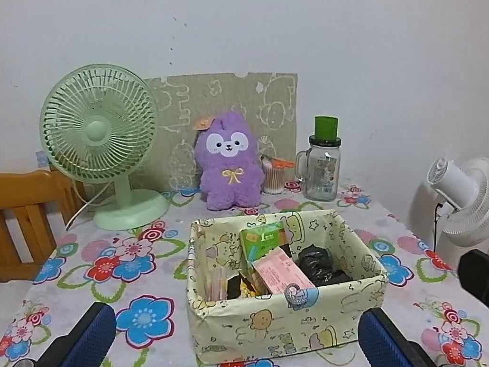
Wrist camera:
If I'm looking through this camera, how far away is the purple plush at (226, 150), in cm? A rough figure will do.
61 cm
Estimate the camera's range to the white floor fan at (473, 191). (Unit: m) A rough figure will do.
0.64 m
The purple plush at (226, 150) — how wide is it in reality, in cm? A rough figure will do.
12 cm
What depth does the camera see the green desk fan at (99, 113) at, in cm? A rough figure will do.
42 cm
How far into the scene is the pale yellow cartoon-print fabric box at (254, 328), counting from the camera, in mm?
250 mm
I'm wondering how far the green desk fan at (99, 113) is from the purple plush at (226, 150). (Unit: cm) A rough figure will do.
28 cm
